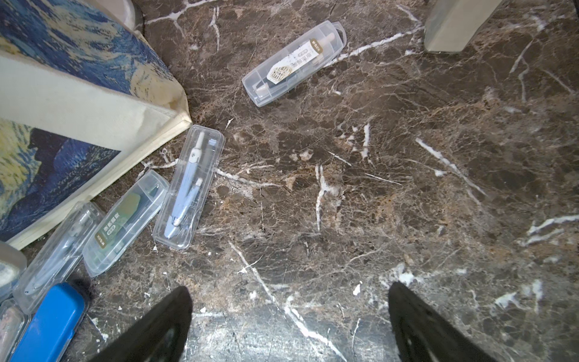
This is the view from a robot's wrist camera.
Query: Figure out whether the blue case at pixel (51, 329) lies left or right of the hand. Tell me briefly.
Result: The blue case at pixel (51, 329) is positioned to the gripper's left.
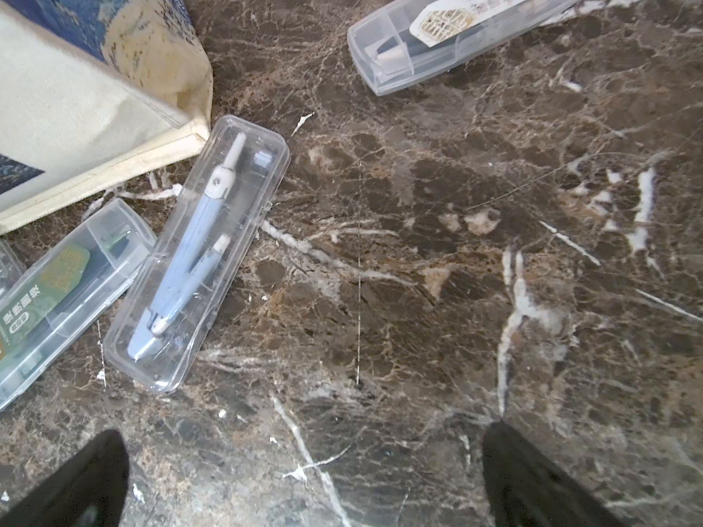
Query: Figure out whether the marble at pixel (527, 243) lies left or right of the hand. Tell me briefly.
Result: The marble at pixel (527, 243) is positioned to the gripper's right.
